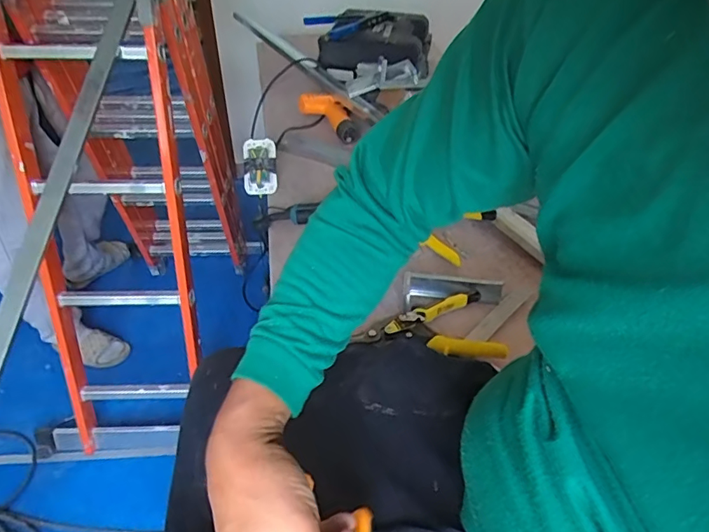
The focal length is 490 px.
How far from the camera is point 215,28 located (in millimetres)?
1369

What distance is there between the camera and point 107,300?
112.6cm

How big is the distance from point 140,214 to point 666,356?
5.581 feet

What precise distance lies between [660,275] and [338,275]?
0.778 ft

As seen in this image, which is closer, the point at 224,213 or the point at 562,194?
the point at 562,194

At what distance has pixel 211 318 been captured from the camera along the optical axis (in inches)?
69.55

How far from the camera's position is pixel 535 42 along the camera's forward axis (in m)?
0.251

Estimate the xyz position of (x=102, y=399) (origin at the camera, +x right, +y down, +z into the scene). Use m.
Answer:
(-0.650, 0.345, 1.273)

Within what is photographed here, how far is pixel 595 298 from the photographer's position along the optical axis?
0.841ft

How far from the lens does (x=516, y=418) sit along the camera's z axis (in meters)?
0.319

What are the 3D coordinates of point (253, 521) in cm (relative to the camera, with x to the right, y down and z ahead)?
(-6.3, 16.0, 30.9)

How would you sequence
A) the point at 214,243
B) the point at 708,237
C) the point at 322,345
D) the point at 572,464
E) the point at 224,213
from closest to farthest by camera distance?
the point at 708,237
the point at 572,464
the point at 322,345
the point at 224,213
the point at 214,243

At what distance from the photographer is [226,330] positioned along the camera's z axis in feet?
5.889

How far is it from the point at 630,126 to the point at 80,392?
134.7 centimetres

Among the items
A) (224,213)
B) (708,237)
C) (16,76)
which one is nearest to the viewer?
(708,237)

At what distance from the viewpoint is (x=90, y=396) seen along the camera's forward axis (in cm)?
123.8

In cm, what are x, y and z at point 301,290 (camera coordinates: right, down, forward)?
(-4.3, 2.0, 39.4)

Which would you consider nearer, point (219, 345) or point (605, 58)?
point (605, 58)

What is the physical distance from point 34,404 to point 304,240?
1427mm

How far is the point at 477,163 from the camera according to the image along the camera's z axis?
0.332 metres

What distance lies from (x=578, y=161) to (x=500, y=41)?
0.261ft

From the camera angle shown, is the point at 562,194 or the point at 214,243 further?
the point at 214,243

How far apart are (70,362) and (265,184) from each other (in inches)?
27.51
